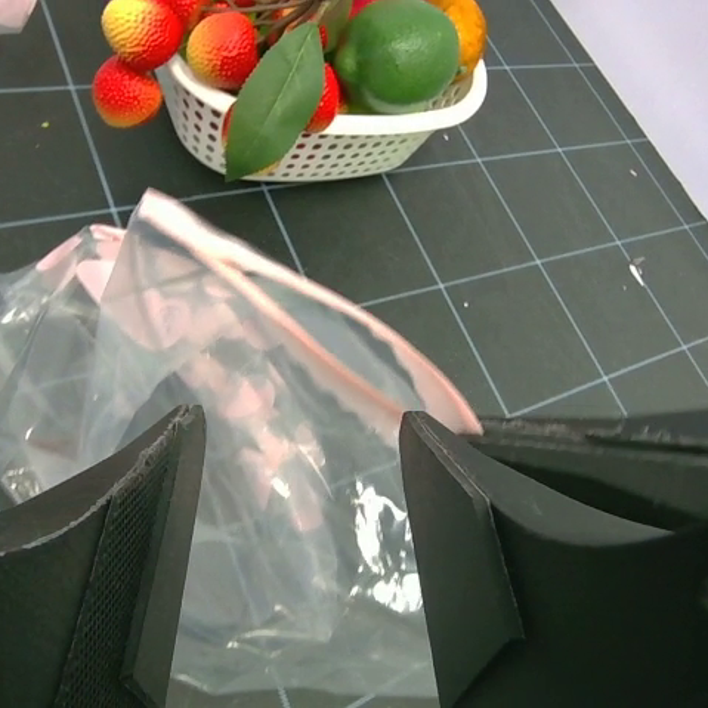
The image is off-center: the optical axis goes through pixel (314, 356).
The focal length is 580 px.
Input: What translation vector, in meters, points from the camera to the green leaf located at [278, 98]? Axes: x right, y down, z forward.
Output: (-0.019, -0.132, 0.295)
